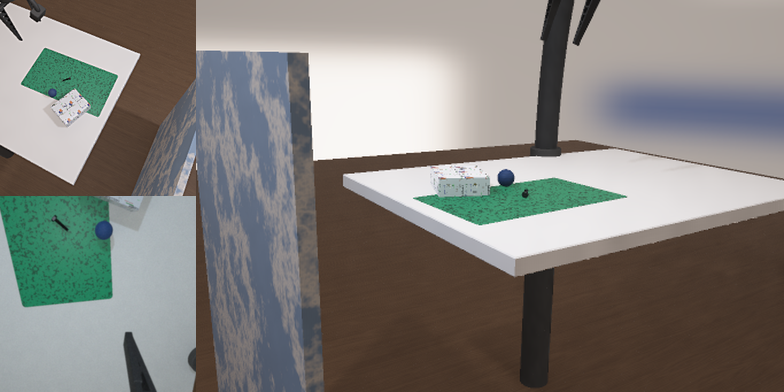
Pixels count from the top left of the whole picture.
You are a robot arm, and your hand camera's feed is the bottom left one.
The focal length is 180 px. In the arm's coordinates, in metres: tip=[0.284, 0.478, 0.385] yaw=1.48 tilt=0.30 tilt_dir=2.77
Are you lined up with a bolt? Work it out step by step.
Bolt: pixel (59, 222)
Going straight down, the gripper lands at: (71, 262)
Gap right in the image ≈ -0.021 m
Gap up in the image ≈ 0.082 m
Image right, in the arm's axes = (cos(yaw), sin(yaw)) = (cos(1.48), sin(1.48)) = (0.091, 0.996)
Image up, in the arm's axes = (-sin(yaw), cos(yaw)) = (-0.996, 0.091)
Move = gap right × image right + gap up × image up = -0.021 × (0.091, 0.996) + 0.082 × (-0.996, 0.091) = (-0.084, -0.013) m
Target = tip + move = (0.284, 0.478) + (-0.084, -0.013) = (0.200, 0.465) m
Length of the move = √((-0.084)² + (-0.013)²) = 0.085 m
Lined up (within 0.02 m)? 0.085 ≥ 0.02, so no
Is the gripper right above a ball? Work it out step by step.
Ball: pixel (103, 230)
Going straight down, the gripper lands at: (71, 262)
Gap right in the image ≈ 0.067 m
Gap up in the image ≈ 0.067 m
Image right, in the arm's axes = (cos(yaw), sin(yaw)) = (cos(1.48), sin(1.48)) = (0.091, 0.996)
Image up, in the arm's axes = (-sin(yaw), cos(yaw)) = (-0.996, 0.091)
Move = gap right × image right + gap up × image up = 0.067 × (0.091, 0.996) + 0.067 × (-0.996, 0.091) = (-0.061, 0.073) m
Target = tip + move = (0.284, 0.478) + (-0.061, 0.073) = (0.223, 0.551) m
Length of the move = √((-0.061)² + 0.073²) = 0.095 m
Lined up (within 0.02 m)? 0.095 ≥ 0.02, so no
